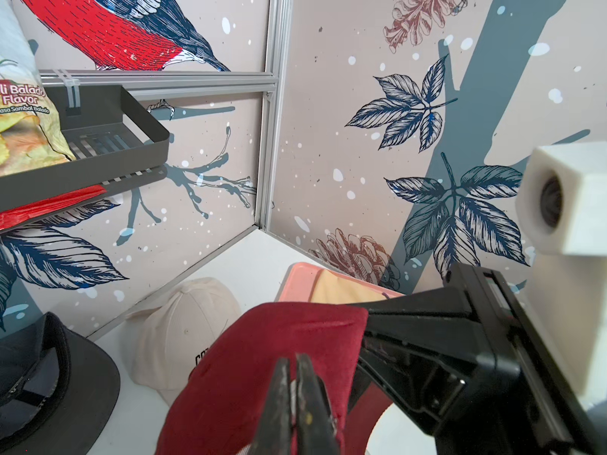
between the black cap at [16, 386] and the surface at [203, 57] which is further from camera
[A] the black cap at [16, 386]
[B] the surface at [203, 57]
B
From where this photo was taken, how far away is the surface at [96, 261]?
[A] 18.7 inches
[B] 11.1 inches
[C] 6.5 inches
A
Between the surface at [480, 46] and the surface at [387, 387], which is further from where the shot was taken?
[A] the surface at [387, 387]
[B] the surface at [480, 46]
B
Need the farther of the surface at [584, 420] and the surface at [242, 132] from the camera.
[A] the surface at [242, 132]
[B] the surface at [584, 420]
A
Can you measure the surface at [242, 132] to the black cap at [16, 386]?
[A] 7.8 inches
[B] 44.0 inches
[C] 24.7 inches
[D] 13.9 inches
C
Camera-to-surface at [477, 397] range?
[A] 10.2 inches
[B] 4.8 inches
B
